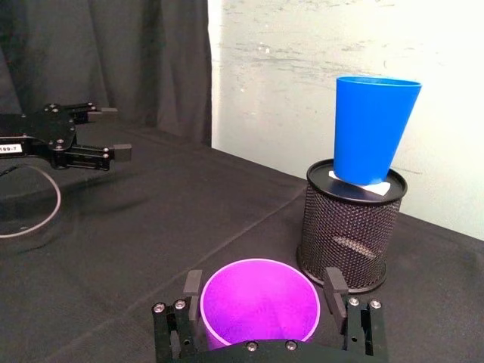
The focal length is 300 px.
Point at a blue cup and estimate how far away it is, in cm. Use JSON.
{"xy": [373, 106], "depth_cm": 21.2}
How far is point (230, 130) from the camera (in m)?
0.981
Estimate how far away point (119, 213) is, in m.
0.380
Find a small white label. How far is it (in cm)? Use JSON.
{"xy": [13, 147], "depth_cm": 28.5}
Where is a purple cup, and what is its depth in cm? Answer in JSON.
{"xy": [258, 299], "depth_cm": 16.9}
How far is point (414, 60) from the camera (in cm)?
58.5
